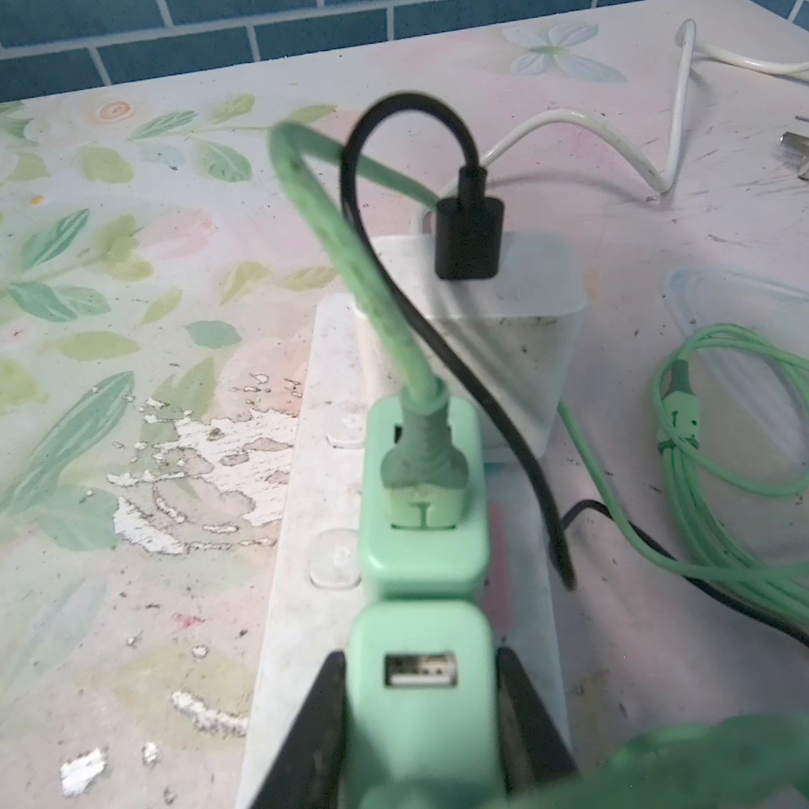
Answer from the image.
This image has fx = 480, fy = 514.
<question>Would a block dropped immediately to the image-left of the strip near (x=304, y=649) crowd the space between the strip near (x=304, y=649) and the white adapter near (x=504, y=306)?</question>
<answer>no</answer>
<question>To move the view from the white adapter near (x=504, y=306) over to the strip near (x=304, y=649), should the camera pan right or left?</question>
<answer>left</answer>
